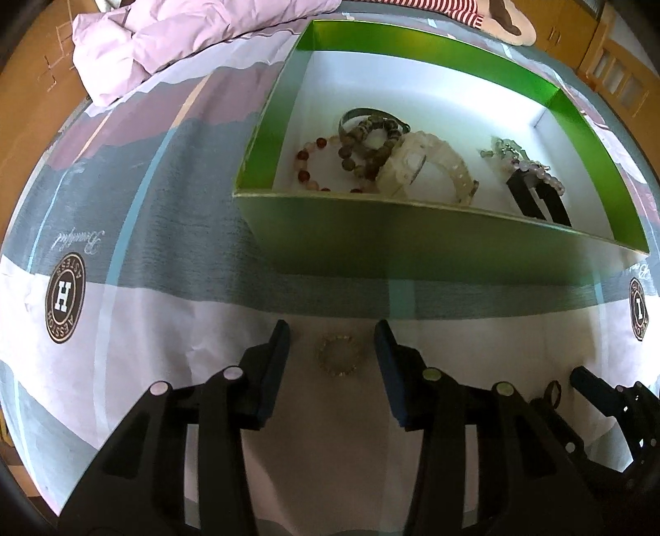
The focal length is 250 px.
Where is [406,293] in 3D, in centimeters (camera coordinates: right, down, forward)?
(4.1, 1.7, 13.4)

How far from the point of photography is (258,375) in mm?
79

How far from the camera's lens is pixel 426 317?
129 millimetres

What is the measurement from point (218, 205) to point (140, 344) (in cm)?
10.2

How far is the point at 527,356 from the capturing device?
11.7 cm

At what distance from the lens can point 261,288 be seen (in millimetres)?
133

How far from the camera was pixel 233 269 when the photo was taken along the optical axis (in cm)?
13.5

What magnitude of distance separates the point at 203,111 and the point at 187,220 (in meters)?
0.131

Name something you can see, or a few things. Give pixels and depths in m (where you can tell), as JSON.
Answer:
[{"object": "bed sheet", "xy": [136, 329], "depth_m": 0.119}, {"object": "small pale beaded ring", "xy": [338, 355]}, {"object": "green box", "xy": [413, 252], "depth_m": 0.101}, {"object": "pink quilt", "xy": [173, 41]}, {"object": "black band", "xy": [543, 194]}]

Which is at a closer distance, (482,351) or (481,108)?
(482,351)

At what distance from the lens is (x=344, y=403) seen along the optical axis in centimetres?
11.2

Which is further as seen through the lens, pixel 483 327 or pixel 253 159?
pixel 483 327

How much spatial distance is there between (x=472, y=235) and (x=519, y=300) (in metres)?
0.094

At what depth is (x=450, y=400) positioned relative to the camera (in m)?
0.061

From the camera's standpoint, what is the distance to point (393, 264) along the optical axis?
116 millimetres

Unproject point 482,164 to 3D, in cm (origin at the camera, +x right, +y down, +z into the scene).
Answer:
(12.5, -8.0, 17.1)

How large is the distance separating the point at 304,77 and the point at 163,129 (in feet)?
0.498

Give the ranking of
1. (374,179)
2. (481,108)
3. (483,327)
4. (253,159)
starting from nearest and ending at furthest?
(253,159) → (483,327) → (374,179) → (481,108)
